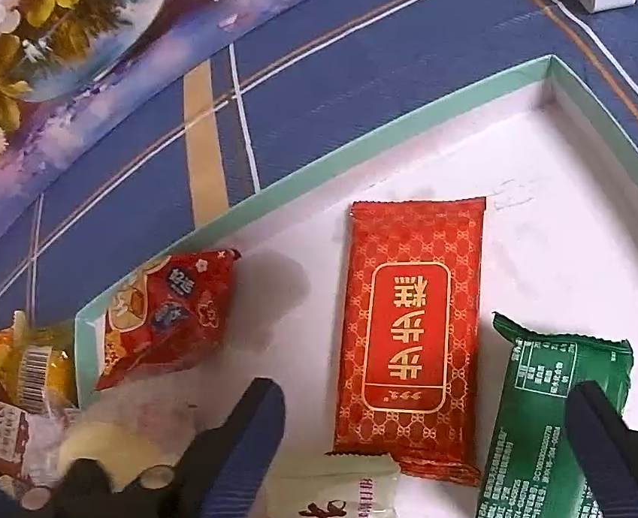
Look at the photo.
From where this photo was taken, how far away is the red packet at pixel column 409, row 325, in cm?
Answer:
About 17.6 cm from the camera.
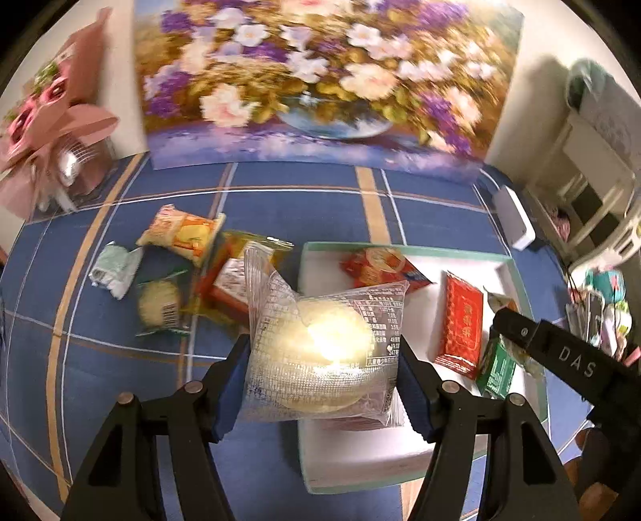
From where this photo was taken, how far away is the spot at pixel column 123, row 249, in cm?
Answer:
About 22.4 cm from the camera.
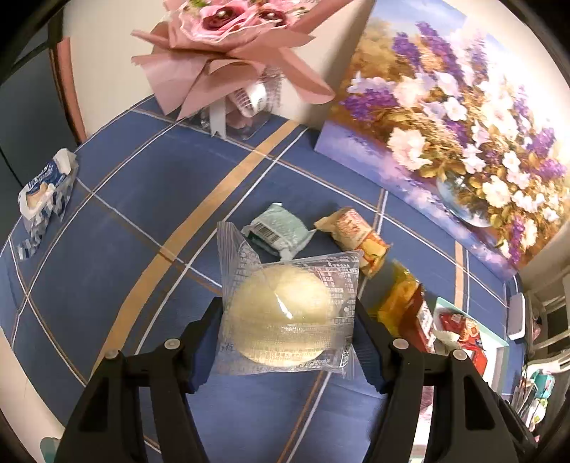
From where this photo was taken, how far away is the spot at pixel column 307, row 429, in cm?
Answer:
About 17.4 cm from the camera.
